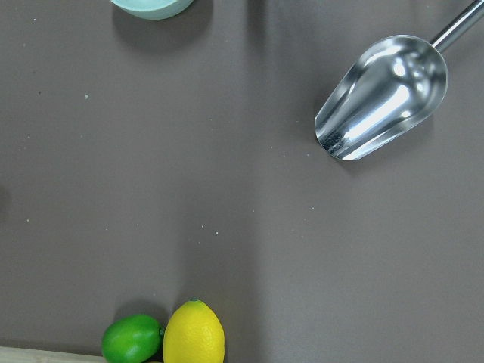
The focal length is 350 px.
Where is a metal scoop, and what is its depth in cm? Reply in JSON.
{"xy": [394, 86], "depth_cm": 38.5}
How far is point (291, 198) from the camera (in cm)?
41.7
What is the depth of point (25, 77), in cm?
47.4
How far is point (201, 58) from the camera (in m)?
0.45
